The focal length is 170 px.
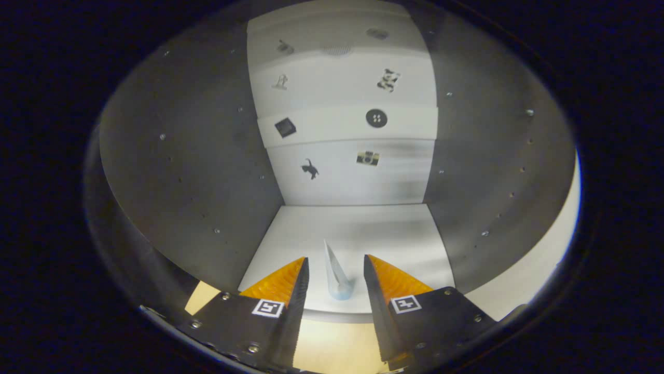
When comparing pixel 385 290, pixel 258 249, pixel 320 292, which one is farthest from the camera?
pixel 258 249

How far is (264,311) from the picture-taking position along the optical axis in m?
0.058

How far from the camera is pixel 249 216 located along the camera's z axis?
10.72 inches

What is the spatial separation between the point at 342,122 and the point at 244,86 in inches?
8.33

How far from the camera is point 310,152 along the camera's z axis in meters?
0.329

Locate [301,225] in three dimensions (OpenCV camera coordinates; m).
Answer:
(-0.070, 0.074, 0.335)

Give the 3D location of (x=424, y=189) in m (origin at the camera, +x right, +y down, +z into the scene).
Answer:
(0.201, -0.010, 0.348)

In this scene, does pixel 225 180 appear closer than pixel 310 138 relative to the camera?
Yes

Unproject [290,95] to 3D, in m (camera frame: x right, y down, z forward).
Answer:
(-0.084, -0.208, 0.259)

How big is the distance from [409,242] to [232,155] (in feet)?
1.115

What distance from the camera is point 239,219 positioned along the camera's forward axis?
9.60 inches

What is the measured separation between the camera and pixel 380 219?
327mm

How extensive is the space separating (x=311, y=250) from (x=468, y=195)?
266 millimetres

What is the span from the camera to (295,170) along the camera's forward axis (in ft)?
1.173

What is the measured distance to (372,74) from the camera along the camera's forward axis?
21.9 cm

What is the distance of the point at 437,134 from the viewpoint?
262 mm

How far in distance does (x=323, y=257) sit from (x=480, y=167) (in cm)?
27.4

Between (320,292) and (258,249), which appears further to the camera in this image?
(258,249)

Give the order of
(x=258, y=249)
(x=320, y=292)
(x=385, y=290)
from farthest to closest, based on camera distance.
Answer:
(x=258, y=249), (x=320, y=292), (x=385, y=290)

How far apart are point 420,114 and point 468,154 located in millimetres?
137

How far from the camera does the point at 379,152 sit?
313 mm

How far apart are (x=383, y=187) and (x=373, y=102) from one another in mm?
201

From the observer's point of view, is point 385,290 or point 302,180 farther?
point 302,180
